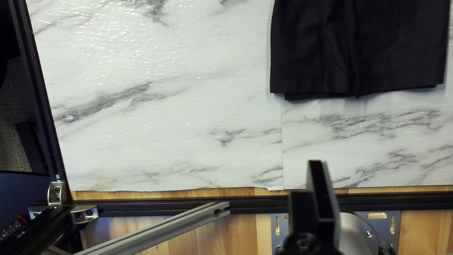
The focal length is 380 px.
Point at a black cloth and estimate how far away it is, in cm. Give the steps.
Pixel: (358, 34)
Edge pixels: (270, 35), (447, 35)
Size in the image = 447 - 270 = 177 px
Actual size: about 21.0 cm
Distance from the camera = focal length * actual size / size in the image = 380 * 21.0 / 177 = 45.1 cm
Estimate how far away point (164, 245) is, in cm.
58.5
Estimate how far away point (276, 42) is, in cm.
46.4
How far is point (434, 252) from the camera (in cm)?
57.5
